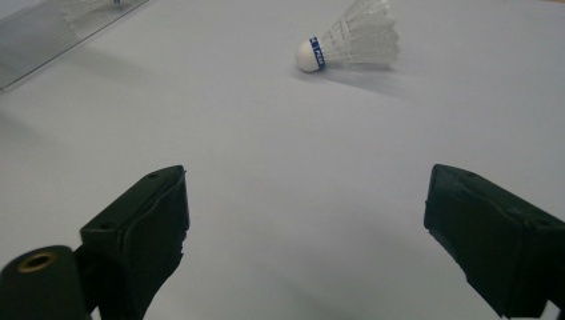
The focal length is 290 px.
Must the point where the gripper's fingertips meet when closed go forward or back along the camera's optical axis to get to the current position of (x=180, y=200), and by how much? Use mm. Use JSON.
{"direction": "back", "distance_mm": 27}

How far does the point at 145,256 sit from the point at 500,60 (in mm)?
306

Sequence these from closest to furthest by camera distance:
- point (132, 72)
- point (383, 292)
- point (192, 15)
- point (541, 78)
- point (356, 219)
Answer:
point (383, 292), point (356, 219), point (541, 78), point (132, 72), point (192, 15)

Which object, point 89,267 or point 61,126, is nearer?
point 89,267

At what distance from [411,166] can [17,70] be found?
15.22 inches

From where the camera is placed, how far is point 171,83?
0.264 m

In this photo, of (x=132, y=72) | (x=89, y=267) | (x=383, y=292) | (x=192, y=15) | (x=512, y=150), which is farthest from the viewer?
(x=192, y=15)

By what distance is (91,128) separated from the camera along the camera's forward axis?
23.7 cm

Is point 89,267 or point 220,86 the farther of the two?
point 220,86

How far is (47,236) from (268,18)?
28.3cm

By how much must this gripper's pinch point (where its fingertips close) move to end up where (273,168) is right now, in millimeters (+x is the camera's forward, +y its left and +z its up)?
(87, 14, 1)

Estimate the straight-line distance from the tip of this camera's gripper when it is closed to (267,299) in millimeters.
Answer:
78

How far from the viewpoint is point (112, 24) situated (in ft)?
1.118

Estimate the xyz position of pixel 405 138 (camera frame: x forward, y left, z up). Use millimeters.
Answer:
(206, -88, 16)

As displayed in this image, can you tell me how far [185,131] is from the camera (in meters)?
0.227

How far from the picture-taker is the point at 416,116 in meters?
0.218

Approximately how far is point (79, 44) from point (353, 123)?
313 millimetres

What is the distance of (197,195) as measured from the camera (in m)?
0.191

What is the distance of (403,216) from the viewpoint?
171mm

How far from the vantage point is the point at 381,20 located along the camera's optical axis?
21.2cm

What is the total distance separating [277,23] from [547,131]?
0.838 ft

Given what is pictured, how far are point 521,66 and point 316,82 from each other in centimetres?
17.4

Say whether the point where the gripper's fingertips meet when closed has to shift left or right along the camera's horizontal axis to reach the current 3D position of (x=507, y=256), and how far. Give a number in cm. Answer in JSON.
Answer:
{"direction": "right", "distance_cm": 4.3}

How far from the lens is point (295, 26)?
30.8 cm

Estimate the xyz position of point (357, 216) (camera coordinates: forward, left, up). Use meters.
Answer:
(0.174, -0.045, -0.034)

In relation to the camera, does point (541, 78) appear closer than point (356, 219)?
No

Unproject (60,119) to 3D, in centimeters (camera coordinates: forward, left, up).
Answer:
(24.7, 19.0, 3.5)
